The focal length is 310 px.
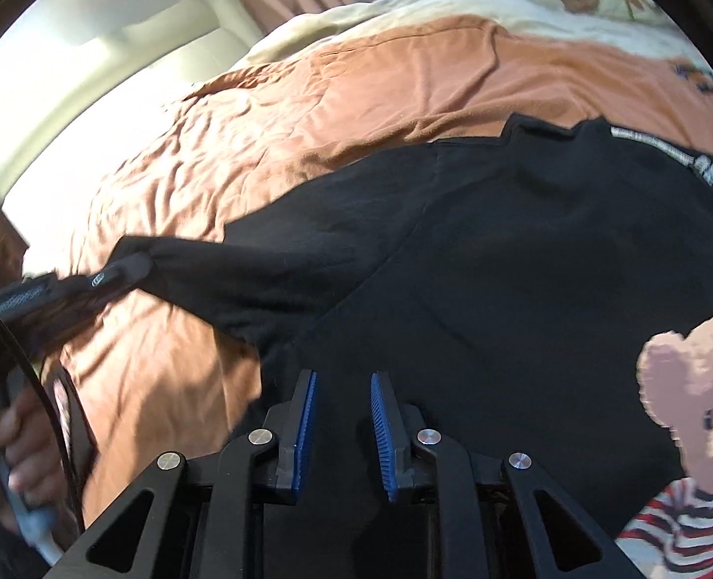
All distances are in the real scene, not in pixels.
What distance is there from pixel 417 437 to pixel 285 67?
2.632ft

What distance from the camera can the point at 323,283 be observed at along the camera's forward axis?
0.601 feet

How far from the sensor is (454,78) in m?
0.346

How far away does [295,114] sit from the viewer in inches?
18.35

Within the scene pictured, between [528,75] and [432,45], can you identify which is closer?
[528,75]

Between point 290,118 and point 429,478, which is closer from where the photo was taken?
point 429,478

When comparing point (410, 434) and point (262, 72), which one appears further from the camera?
point (262, 72)

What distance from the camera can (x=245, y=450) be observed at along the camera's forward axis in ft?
0.220

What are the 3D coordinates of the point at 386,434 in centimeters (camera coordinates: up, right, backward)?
(-3.9, 0.8, -8.0)

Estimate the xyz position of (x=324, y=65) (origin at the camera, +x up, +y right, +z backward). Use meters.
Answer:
(0.471, -0.062, -0.539)

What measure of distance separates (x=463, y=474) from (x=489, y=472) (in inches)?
0.42

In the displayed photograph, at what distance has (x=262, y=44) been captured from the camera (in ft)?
2.255

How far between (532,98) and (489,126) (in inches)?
3.44

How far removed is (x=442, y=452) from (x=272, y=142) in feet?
1.488

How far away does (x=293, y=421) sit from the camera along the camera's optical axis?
80 millimetres

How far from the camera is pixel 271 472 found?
0.063m

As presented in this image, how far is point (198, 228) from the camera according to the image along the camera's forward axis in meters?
0.363

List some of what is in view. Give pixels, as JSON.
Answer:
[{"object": "black shirt", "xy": [520, 275]}]
